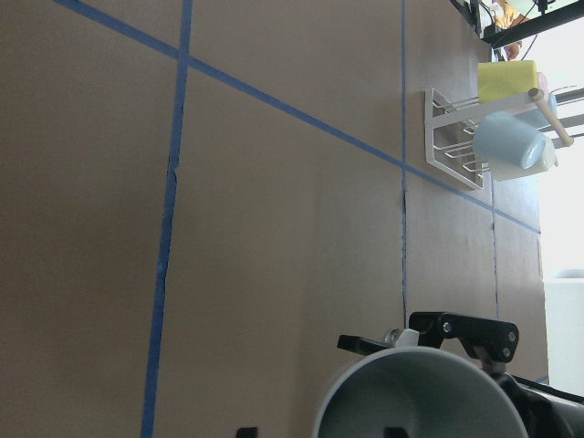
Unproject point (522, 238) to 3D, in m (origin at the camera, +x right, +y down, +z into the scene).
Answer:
(0.589, 0.044, 1.087)

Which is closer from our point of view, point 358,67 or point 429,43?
point 358,67

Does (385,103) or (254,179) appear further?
(385,103)

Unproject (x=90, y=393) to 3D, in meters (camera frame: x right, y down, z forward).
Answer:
(-0.139, 0.119, 0.291)

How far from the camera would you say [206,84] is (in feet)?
1.278

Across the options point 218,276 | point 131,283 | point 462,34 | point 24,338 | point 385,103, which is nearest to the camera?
point 24,338

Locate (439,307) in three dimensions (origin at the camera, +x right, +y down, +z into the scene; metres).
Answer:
(0.243, 0.142, 0.702)

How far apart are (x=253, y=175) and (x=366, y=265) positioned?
21.6cm

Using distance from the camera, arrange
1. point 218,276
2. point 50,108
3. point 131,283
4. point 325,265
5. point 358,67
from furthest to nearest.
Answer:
point 358,67 → point 325,265 → point 218,276 → point 131,283 → point 50,108

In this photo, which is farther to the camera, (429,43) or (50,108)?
(429,43)

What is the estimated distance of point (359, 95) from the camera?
580mm

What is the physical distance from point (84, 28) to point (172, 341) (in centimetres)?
24.6

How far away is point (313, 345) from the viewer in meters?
0.464

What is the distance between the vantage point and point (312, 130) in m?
0.497

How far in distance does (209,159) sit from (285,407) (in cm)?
25.5

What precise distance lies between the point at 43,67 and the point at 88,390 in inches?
8.76

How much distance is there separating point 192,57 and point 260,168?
0.120 m

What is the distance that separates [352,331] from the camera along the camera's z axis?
1.705ft

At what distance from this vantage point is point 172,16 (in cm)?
36.8

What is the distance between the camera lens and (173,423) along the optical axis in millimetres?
334

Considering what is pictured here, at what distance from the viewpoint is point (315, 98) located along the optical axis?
19.91 inches

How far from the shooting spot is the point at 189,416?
345mm

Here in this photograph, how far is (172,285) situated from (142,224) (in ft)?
0.179
